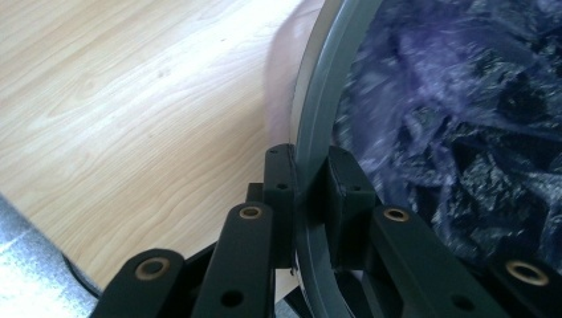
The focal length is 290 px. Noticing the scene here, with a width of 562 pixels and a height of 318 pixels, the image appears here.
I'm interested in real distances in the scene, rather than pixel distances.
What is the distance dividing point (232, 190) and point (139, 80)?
18.6cm

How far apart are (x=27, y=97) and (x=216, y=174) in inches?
9.50

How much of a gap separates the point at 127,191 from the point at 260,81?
229 mm

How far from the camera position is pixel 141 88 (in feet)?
1.193

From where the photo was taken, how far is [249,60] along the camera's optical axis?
38.4 cm

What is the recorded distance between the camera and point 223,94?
384 millimetres

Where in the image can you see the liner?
(464, 113)

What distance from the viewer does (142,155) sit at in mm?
375

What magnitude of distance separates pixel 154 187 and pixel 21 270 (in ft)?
3.109

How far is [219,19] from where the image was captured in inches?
14.56

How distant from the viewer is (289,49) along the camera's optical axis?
15.42 inches

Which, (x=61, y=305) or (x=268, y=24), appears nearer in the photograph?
(x=268, y=24)

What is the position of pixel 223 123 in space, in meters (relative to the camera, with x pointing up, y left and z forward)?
(0.048, 0.078, 0.390)

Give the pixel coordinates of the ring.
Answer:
(318, 113)

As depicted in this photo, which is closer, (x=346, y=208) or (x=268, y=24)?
(x=346, y=208)

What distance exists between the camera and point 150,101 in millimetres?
368

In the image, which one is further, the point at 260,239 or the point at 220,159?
the point at 220,159

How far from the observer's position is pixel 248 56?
0.383m

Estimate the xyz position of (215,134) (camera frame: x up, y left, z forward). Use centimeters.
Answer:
(3.3, 8.9, 38.9)
